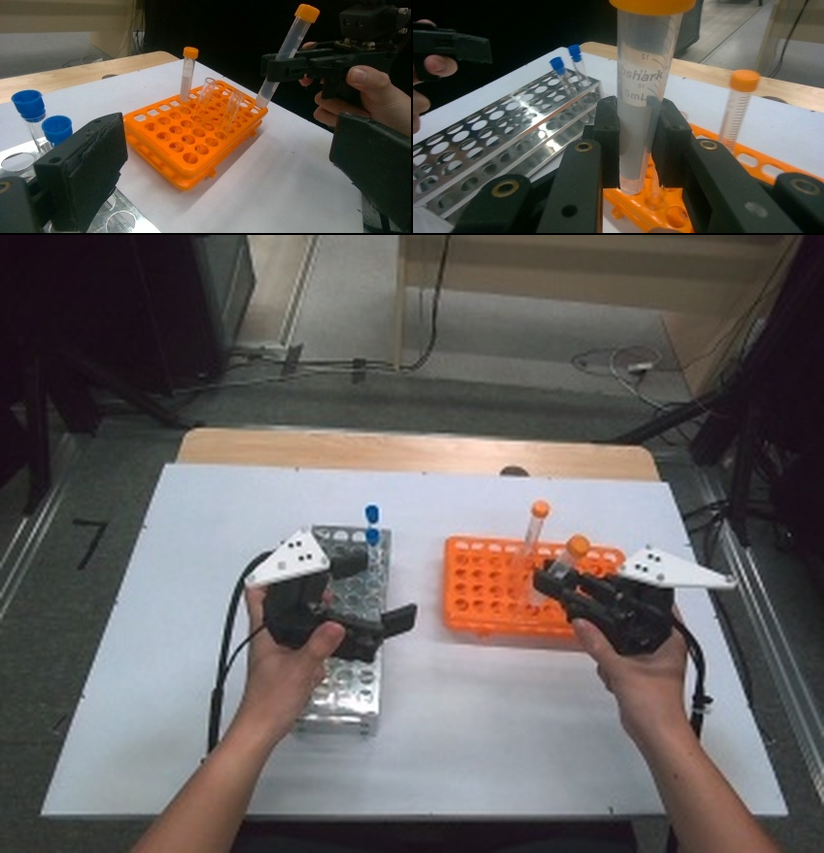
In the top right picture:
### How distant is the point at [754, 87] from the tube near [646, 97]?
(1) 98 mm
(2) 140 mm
2

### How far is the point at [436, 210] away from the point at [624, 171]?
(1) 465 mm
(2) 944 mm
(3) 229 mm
3

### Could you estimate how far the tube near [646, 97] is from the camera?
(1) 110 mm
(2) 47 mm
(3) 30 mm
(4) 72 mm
4

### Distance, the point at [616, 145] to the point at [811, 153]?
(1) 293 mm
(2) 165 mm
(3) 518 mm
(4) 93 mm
1

